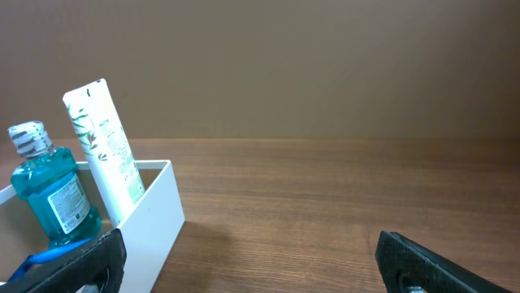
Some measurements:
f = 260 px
Prompt: what's the side-to-side gap from the fingers to the blue mouthwash bottle at (44,179)
Tell me briefly.
Response: Should be 9.4 in to the left.

Prompt: Compute the depth of the blue mouthwash bottle at (44,179) in camera coordinates. Answer in a sentence.
Response: Its depth is about 11.4 in.

